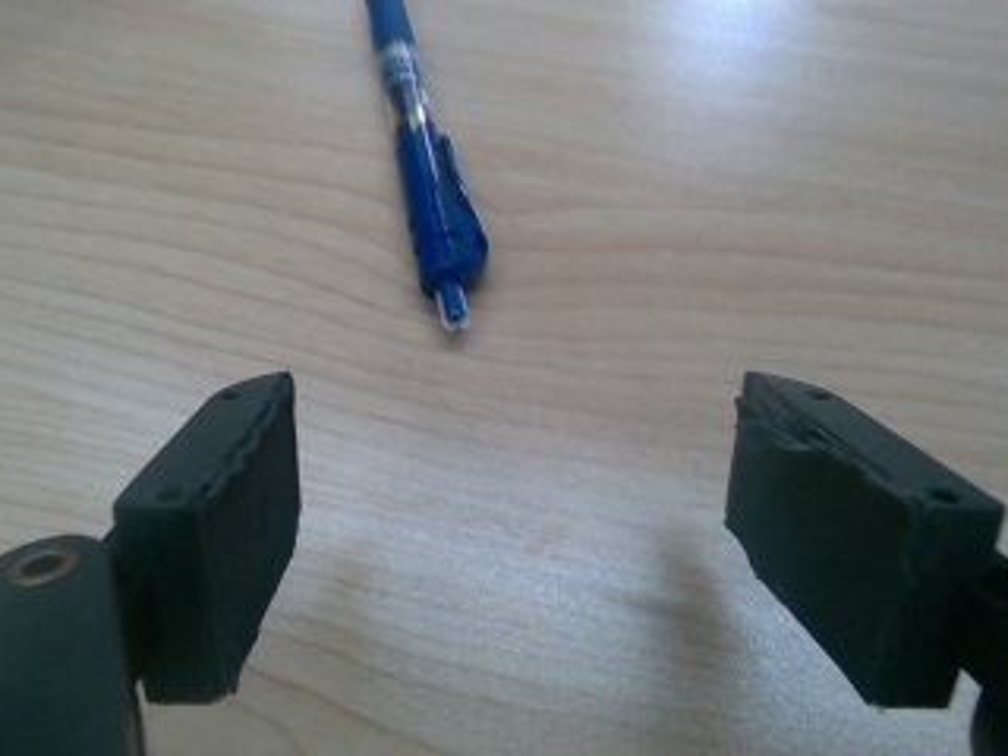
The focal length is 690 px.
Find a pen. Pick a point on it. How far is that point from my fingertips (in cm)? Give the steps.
Where the fingertips would meet: pixel (509, 417), depth ≈ 11.2 cm
Pen: pixel (426, 174), depth ≈ 15.8 cm
Ahead = object depth − fingertip depth = 15.8 − 11.2 = 4.6 cm
Right of the fingertips ≈ -1.5 cm
Down from the fingertips ≈ -5.3 cm
Total distance = √(ahead² + right² + down²) = √(4.6² + (-1.5)² + (-5.3)²) = 7.2 cm
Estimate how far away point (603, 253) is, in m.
0.15
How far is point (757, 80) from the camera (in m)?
0.19
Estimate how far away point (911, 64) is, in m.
0.19
